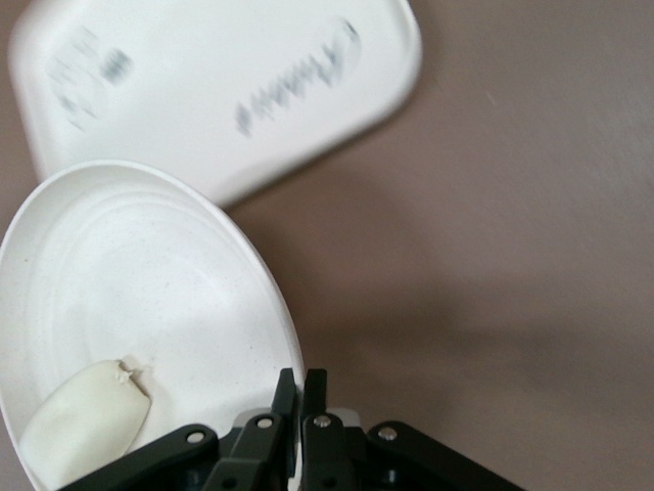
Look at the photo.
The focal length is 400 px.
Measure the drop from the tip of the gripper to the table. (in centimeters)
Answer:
5.4cm
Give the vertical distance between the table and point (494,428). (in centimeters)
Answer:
0.0cm
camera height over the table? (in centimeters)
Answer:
19.2cm
